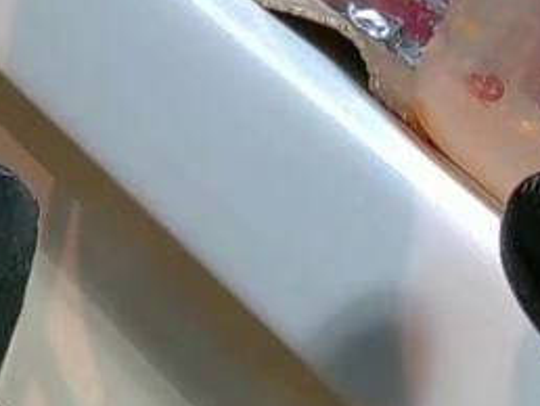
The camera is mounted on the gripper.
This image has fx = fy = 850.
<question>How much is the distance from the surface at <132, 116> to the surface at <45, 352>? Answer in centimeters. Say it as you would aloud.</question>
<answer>six centimetres</answer>
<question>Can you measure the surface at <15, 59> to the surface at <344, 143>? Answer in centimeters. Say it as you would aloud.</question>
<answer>seven centimetres</answer>
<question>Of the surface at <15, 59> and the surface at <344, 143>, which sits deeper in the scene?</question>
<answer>the surface at <15, 59></answer>
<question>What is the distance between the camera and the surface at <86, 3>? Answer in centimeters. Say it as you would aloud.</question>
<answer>sixteen centimetres</answer>
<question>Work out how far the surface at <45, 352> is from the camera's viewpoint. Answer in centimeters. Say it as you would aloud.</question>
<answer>eighteen centimetres</answer>
